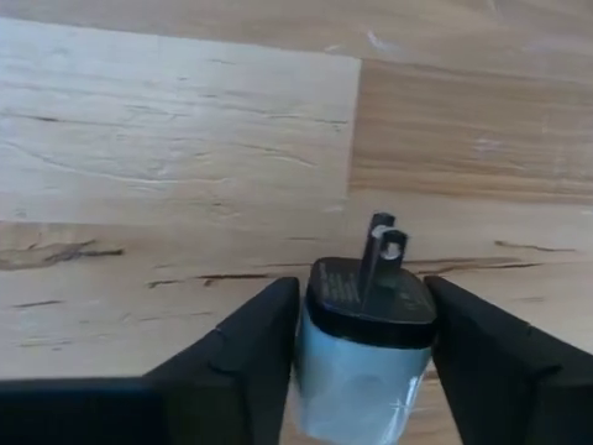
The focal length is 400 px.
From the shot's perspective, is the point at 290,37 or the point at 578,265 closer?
the point at 290,37

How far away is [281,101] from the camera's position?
0.301 feet

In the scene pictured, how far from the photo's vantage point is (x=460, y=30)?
3.51 inches

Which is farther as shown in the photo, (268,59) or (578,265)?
(578,265)

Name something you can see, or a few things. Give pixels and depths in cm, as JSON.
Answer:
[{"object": "prongs", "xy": [384, 237], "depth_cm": 9.6}]

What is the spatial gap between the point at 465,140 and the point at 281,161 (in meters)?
0.047

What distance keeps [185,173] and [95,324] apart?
47mm

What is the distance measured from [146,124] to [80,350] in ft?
0.205

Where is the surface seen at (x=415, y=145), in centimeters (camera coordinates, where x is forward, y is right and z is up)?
(9.8, 3.0, 1.9)

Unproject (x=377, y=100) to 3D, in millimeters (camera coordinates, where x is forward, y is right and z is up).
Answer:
(93, 19, 29)

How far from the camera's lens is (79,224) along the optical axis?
98 mm

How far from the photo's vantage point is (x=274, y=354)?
79 mm

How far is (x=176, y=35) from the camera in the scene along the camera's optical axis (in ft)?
0.282

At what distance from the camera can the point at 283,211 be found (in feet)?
0.331

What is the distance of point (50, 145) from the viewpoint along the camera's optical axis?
9.1cm

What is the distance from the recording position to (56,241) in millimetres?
99

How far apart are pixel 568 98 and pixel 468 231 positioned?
0.042 metres
